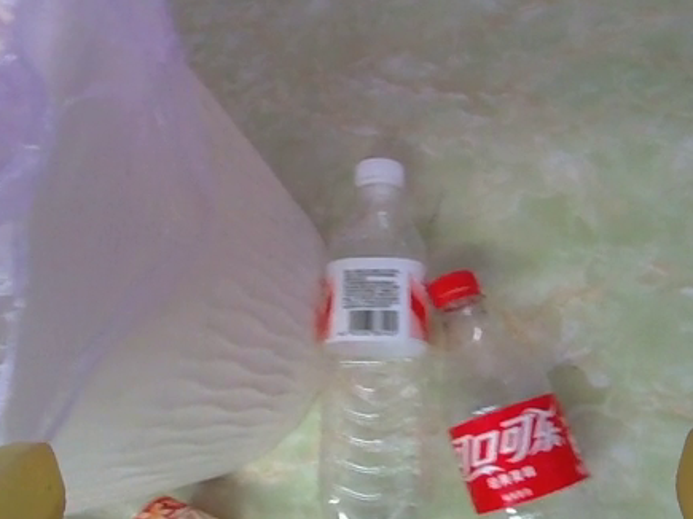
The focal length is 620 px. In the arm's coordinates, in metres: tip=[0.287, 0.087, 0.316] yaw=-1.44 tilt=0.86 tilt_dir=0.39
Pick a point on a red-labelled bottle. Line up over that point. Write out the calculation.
Red-labelled bottle: at (512, 454)
Where the gripper would land: (508, 470)
Error right in the picture ≈ 0.003 m
Error up in the picture ≈ 0.007 m
Picture right, in the arm's axes = (cos(yaw), sin(yaw)) = (cos(-1.44), sin(-1.44)) = (0.130, -0.991)
Picture up, in the arm's axes = (-sin(yaw), cos(yaw)) = (0.991, 0.130)
Move = error right · picture right + error up · picture up = 0.003 · (0.130, -0.991) + 0.007 · (0.991, 0.130) = (0.007, -0.002) m
Goal = tip + move = (0.287, 0.087) + (0.007, -0.002) = (0.294, 0.085) m
Distance to move = √(0.007² + (-0.002)²) = 0.007 m
Lined up before moving (within 0.02 m)? 0.007 < 0.02, so yes
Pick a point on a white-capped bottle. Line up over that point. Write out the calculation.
White-capped bottle: at (371, 366)
Where the gripper would land: (508, 470)
Error right in the picture ≈ -0.074 m
Error up in the picture ≈ 0.058 m
Picture right, in the arm's axes = (cos(yaw), sin(yaw)) = (cos(-1.44), sin(-1.44)) = (0.130, -0.991)
Picture up, in the arm's axes = (-sin(yaw), cos(yaw)) = (0.991, 0.130)
Move = error right · picture right + error up · picture up = -0.074 · (0.130, -0.991) + 0.058 · (0.991, 0.130) = (0.048, 0.081) m
Goal = tip + move = (0.287, 0.087) + (0.048, 0.081) = (0.335, 0.168) m
Distance to move = √(0.048² + 0.081²) = 0.094 m
Lined up before moving (within 0.02 m)? 0.094 ≥ 0.02, so no
